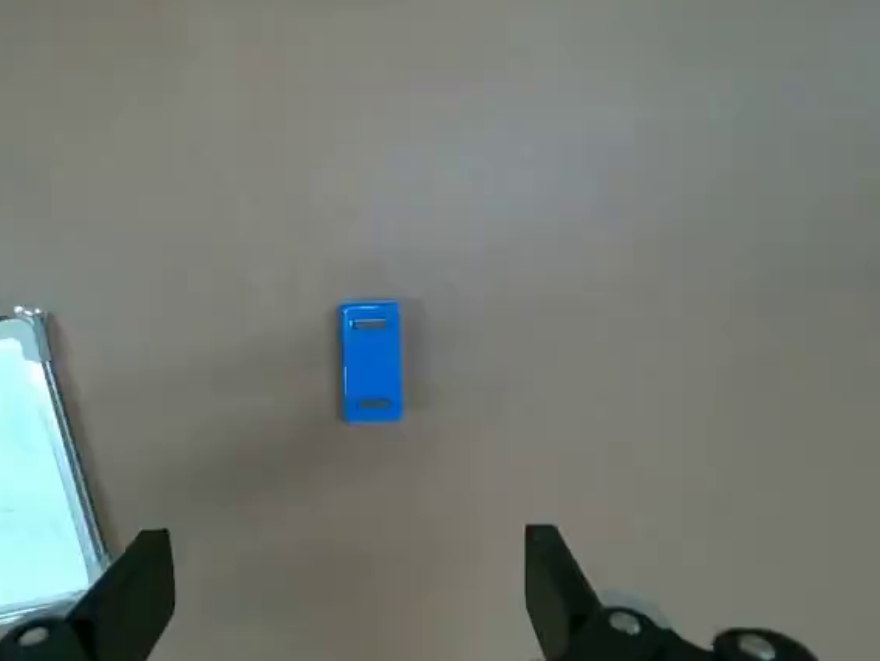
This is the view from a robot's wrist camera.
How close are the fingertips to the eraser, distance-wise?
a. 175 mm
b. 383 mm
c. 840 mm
b
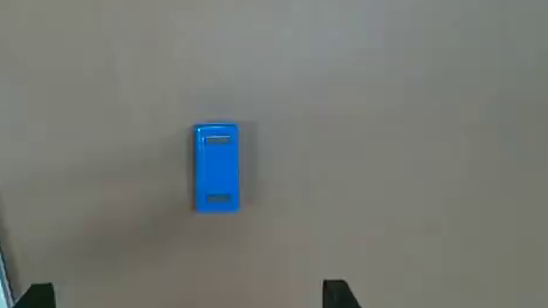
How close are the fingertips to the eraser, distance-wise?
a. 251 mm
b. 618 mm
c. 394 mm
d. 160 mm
c
